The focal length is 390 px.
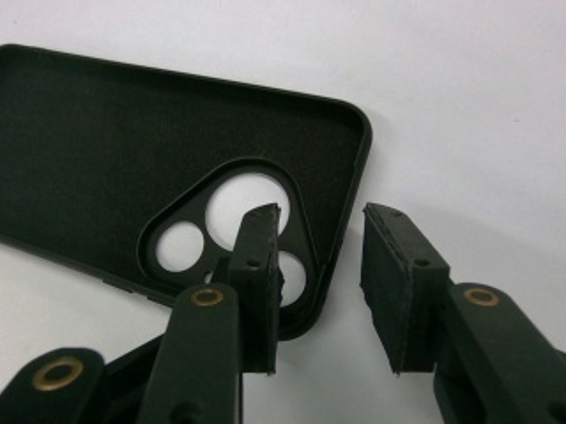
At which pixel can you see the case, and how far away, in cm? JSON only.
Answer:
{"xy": [119, 166], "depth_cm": 14.4}

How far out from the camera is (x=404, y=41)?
14.7cm

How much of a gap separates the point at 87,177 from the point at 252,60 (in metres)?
0.078

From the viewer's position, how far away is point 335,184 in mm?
129

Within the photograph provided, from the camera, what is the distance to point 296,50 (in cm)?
15.3

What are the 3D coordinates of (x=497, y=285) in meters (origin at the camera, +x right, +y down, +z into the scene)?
(0.064, 0.022, 0.113)

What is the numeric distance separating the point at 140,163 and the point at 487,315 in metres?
0.123

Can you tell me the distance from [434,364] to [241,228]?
0.049m

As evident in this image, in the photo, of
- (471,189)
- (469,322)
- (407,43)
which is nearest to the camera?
(469,322)

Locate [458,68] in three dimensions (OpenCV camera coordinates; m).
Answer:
(0.065, -0.053, 0.139)

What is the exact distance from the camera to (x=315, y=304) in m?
0.116

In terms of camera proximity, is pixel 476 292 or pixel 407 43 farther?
pixel 407 43

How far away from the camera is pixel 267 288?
75 millimetres

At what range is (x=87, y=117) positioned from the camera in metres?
0.154

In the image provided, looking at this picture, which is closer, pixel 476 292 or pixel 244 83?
pixel 476 292

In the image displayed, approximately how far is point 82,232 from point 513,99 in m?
0.158

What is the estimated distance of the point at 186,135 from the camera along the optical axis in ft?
0.473

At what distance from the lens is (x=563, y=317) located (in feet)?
0.351
